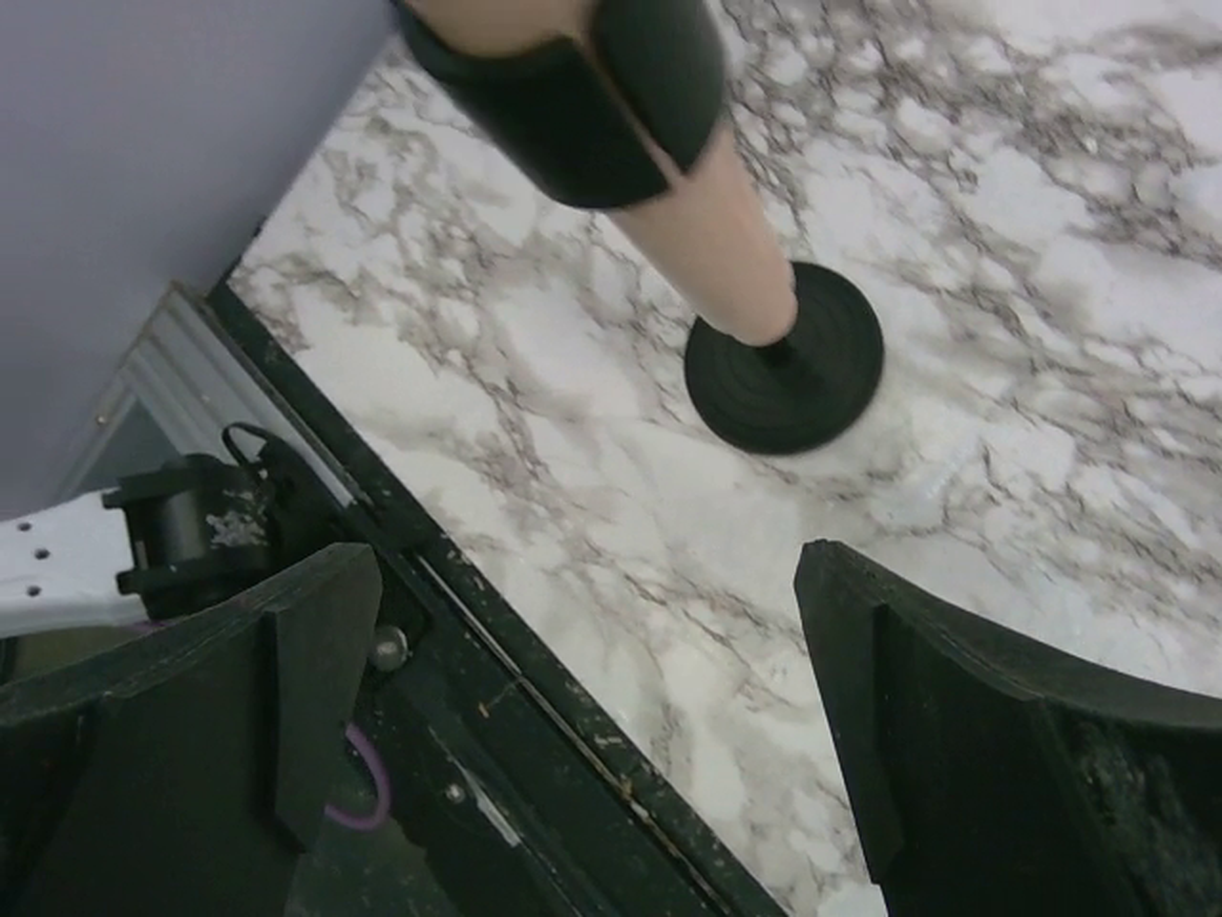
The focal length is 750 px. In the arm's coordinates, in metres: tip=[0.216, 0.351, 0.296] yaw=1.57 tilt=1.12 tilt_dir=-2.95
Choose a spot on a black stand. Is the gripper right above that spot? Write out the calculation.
Black stand: pixel (778, 400)
Where the gripper would land: (801, 595)
Gap right in the image ≈ -0.003 m
Gap up in the image ≈ 0.104 m
Image right, in the arm's axes = (cos(yaw), sin(yaw)) = (cos(1.57), sin(1.57)) = (0.001, 1.000)
Image up, in the arm's axes = (-sin(yaw), cos(yaw)) = (-1.000, 0.001)
Move = gap right × image right + gap up × image up = -0.003 × (0.001, 1.000) + 0.104 × (-1.000, 0.001) = (-0.104, -0.003) m
New position = tip + move = (0.216, 0.351) + (-0.104, -0.003) = (0.112, 0.348) m
Distance to move = √((-0.104)² + (-0.003)²) = 0.104 m
Lined up (within 0.02 m)? 0.104 ≥ 0.02, so no
